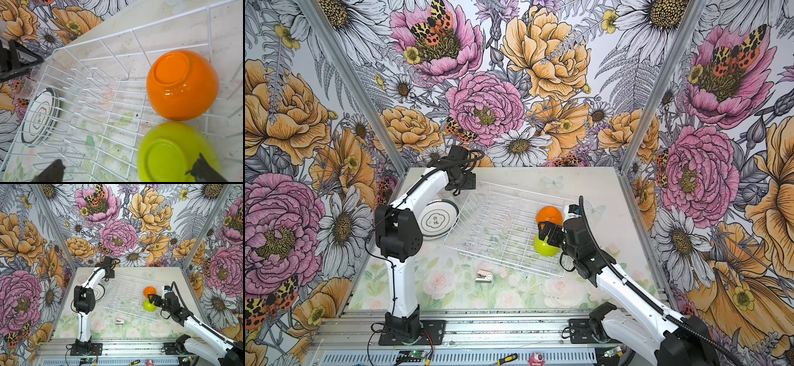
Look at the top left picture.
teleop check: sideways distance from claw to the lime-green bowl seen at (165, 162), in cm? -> 4.5 centimetres right
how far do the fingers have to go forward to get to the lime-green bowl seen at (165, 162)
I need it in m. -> About 0.039 metres
